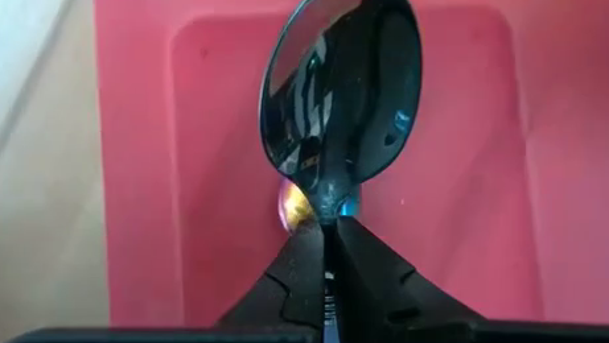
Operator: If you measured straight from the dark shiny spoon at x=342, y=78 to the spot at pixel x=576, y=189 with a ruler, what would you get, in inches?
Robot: Looks like 6.5 in.
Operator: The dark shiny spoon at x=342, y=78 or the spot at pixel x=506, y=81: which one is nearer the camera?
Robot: Should be the dark shiny spoon at x=342, y=78.
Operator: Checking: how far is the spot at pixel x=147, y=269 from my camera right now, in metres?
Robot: 0.190 m from the camera.
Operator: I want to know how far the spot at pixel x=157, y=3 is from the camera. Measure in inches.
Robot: Around 7.7 in.
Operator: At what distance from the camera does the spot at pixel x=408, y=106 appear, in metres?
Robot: It's 0.112 m away.
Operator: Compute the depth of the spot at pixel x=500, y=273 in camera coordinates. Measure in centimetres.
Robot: Somewhere near 20.6 cm.
